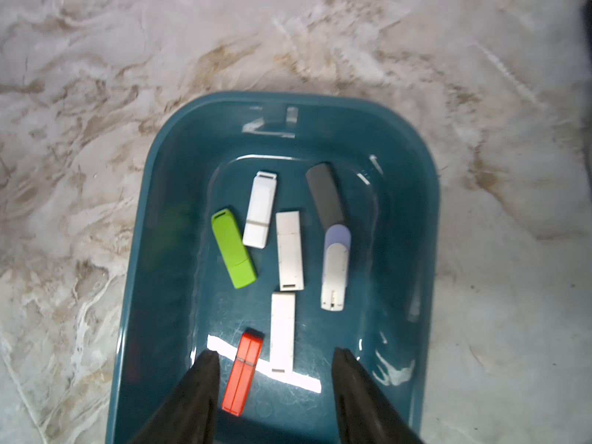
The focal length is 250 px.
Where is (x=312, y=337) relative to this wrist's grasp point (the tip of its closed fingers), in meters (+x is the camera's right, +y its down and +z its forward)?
(0.019, 0.032, 0.097)

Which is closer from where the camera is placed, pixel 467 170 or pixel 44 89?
pixel 467 170

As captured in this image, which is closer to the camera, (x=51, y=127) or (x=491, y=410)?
(x=491, y=410)

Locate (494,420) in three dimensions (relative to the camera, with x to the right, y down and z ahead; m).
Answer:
(0.138, 0.129, 0.186)

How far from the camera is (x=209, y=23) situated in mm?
213

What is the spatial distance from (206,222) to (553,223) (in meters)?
0.26

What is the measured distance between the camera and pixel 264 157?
0.20m

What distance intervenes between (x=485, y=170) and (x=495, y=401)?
15.3 cm

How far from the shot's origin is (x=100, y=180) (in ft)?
0.69

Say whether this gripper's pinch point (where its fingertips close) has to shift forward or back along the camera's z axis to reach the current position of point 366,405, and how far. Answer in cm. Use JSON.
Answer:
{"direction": "back", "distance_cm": 2.8}

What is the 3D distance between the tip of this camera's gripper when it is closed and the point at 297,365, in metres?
0.11

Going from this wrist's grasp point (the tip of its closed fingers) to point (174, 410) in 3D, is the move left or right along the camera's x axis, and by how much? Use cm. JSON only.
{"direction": "left", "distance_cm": 2.5}

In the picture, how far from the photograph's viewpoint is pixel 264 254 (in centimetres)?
19.7

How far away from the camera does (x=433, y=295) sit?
0.13m

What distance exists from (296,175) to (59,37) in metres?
0.26

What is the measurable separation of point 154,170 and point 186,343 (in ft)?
0.42

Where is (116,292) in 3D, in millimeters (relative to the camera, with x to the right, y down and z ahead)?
(-157, 57, 205)

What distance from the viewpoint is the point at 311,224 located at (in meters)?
0.20

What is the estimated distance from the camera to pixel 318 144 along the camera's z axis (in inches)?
7.20

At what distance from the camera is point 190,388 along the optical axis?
7.1 centimetres

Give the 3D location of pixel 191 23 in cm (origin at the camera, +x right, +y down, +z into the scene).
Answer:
(-9.4, -16.4, 21.4)

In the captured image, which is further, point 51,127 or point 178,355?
point 51,127

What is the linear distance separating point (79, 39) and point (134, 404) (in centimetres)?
29.5

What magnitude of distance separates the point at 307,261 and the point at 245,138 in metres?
0.10

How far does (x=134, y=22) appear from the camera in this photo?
0.711 feet
